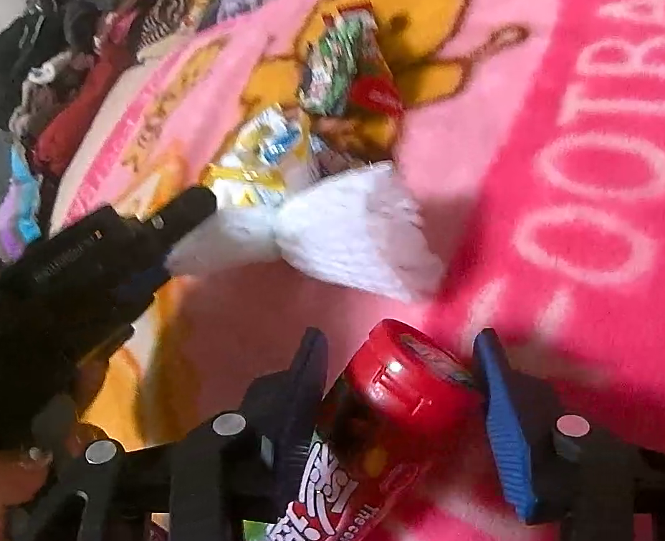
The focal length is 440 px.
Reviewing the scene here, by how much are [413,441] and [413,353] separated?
0.02 meters

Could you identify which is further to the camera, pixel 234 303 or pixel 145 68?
pixel 145 68

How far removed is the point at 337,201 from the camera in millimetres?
144

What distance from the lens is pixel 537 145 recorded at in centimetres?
14.4

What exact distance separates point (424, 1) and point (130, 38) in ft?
4.98

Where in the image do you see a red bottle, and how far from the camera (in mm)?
[375,429], 103 mm

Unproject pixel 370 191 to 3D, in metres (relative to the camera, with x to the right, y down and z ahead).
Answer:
(0.012, -0.025, 0.137)

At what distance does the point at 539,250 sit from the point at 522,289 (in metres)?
0.01

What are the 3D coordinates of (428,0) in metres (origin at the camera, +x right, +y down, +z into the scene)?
(0.052, -0.159, 0.220)

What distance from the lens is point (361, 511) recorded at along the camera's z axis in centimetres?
10.3

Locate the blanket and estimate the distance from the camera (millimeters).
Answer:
[655, 192], 108 millimeters

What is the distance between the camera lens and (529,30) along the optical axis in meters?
0.17

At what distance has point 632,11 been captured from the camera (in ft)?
0.43

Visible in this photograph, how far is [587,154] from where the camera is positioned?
128mm

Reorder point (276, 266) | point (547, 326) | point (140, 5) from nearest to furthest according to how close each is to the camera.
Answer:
point (547, 326) → point (276, 266) → point (140, 5)

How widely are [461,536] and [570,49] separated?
0.19 metres

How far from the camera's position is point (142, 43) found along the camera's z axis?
4.374 feet

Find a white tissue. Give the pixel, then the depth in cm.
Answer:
(332, 239), 14.9 cm

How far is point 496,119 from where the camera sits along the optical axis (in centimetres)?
16.2

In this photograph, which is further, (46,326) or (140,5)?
(140,5)
